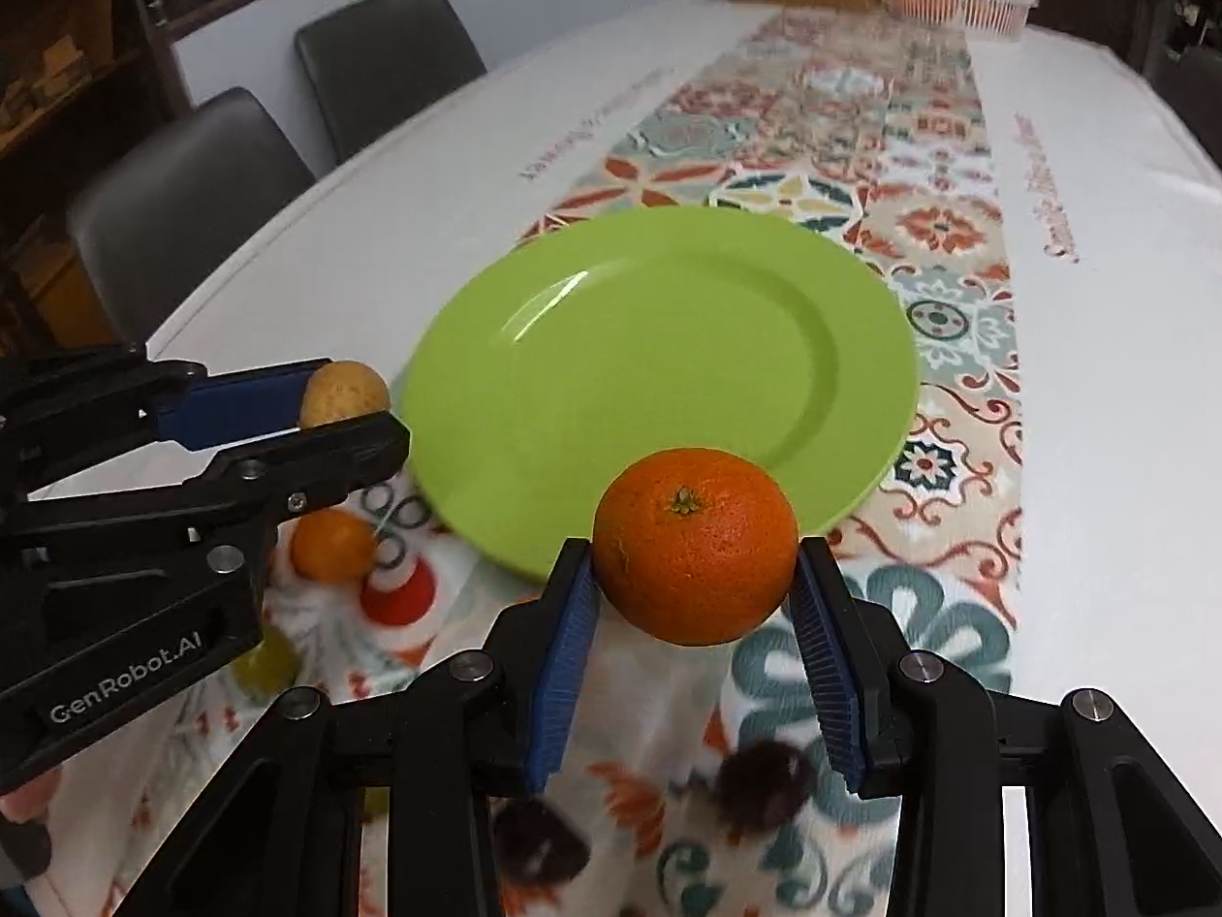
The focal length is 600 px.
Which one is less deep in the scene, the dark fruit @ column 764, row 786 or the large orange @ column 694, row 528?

The large orange.

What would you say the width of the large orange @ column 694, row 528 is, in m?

0.04 metres.

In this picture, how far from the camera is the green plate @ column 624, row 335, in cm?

27 centimetres.

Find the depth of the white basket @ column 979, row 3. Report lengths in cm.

70 centimetres.

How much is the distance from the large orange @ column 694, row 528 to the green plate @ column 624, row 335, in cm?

18 centimetres.

